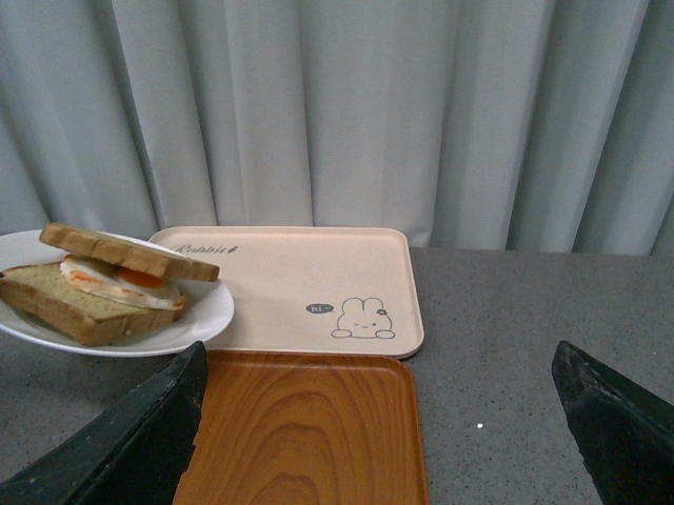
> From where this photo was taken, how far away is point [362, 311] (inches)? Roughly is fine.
Roughly 19 in from the viewpoint.
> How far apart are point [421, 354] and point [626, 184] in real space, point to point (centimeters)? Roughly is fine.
39 cm or so.
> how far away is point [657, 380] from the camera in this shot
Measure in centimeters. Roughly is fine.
About 40 cm from the camera.
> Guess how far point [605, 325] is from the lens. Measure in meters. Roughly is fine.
About 0.47 m from the camera.
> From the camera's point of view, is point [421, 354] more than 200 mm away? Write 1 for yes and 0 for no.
1
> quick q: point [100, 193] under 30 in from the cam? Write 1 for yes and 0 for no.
1
